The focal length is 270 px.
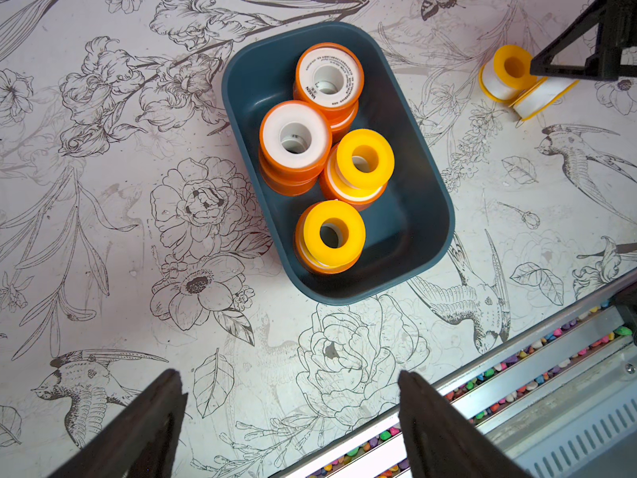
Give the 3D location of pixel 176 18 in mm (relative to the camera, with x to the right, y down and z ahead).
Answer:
(-177, -258, 314)

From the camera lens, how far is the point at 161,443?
0.237 feet

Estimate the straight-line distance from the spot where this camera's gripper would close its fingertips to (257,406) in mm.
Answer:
204

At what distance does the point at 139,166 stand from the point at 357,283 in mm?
263

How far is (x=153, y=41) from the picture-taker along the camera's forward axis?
0.999 ft

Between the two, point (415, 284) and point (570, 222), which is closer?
point (415, 284)

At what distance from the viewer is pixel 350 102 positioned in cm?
27.2

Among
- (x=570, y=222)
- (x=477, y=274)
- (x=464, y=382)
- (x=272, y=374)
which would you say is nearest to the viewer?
(x=272, y=374)

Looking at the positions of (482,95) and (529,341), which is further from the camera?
(482,95)

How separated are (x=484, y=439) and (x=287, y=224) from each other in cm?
24.3

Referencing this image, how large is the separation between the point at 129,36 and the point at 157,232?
23.2 cm

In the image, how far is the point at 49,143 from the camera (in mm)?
266

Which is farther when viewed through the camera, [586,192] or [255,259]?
[586,192]

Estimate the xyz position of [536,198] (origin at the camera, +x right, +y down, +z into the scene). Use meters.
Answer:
(0.262, -0.046, 0.352)

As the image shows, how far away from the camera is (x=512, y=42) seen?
0.385m

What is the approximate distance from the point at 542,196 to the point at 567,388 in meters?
0.200

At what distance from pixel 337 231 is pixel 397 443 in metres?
0.206

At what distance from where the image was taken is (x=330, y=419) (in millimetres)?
272

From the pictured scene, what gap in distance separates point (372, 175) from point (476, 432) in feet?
0.721

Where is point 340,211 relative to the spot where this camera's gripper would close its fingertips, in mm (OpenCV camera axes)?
(29, -73, 160)

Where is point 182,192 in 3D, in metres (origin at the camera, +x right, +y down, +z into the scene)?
(-0.151, -0.048, 0.282)

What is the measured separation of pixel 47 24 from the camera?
0.286 m

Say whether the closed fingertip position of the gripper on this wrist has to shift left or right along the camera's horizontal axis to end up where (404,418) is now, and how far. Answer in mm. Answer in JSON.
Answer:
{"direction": "right", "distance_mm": 39}

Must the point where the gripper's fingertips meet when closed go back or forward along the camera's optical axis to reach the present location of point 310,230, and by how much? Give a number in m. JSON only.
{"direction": "forward", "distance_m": 0.153}

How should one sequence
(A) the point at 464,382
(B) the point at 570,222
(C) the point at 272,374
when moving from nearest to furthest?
1. (C) the point at 272,374
2. (A) the point at 464,382
3. (B) the point at 570,222

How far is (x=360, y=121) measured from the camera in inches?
12.71

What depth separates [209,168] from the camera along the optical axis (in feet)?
0.956
